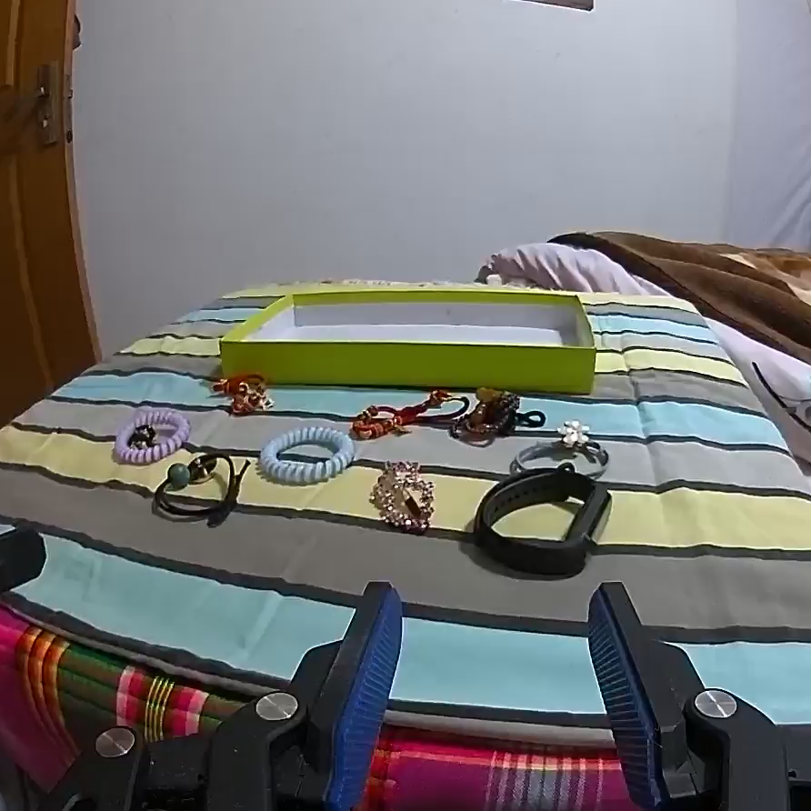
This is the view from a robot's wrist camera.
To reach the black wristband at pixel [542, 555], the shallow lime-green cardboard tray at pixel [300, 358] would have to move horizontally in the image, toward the right.
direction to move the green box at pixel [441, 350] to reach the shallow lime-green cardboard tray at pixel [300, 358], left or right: left
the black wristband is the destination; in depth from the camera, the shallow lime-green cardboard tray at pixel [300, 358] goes closer
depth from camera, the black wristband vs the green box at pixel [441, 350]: closer
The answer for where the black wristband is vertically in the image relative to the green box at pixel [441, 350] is down.
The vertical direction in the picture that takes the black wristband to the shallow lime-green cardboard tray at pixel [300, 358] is up.
